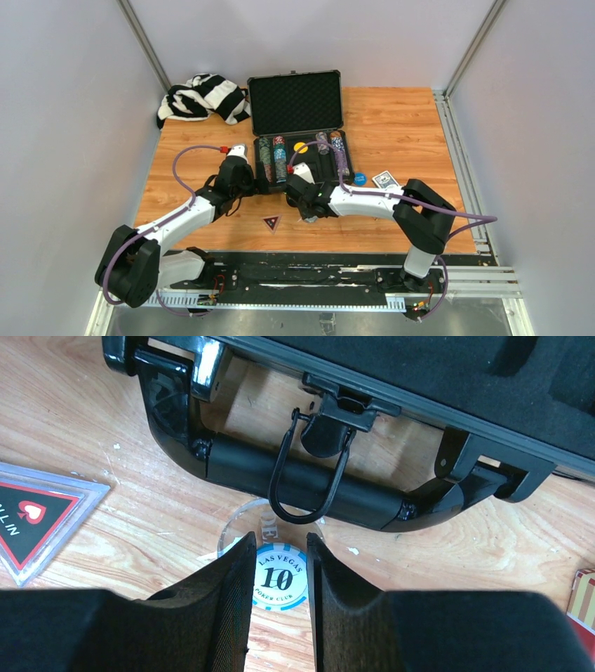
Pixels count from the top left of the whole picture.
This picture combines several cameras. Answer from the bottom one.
gripper tip distance to the case handle located at <302, 480>:
3.6 cm
